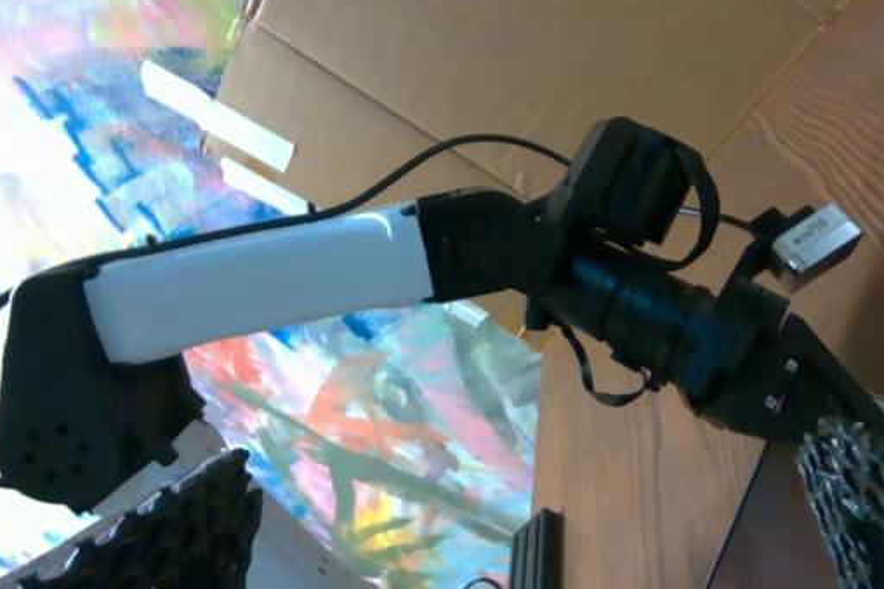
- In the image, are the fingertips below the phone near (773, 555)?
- no
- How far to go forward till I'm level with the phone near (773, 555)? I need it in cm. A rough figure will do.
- 16 cm
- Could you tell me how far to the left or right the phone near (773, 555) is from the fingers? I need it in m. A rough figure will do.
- 0.16 m right
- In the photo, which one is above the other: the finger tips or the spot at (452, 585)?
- the finger tips
